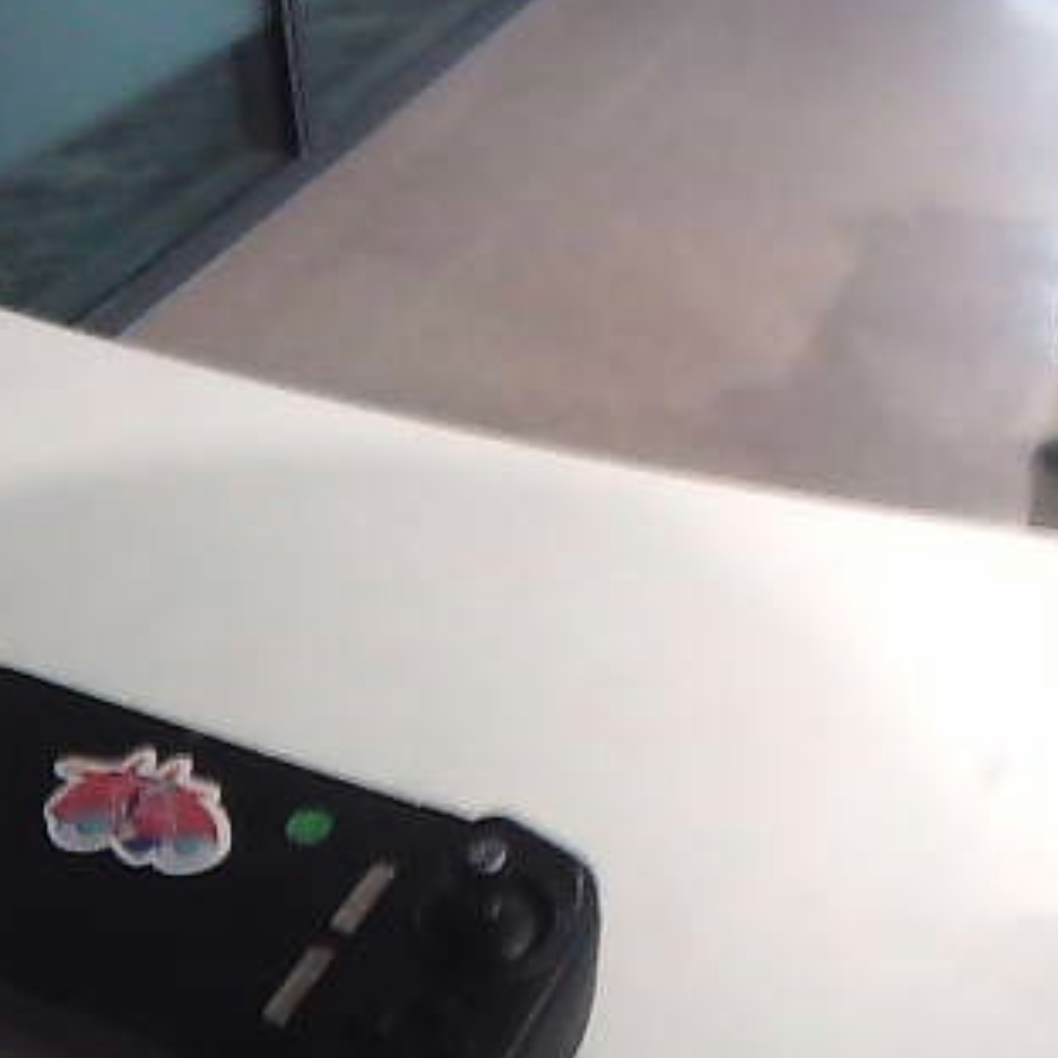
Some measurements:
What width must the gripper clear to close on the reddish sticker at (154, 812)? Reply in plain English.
The breadth of the reddish sticker at (154, 812) is about 0.041 meters.
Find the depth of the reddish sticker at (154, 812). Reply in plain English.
The estimated depth of the reddish sticker at (154, 812) from the camera is 0.348 meters.
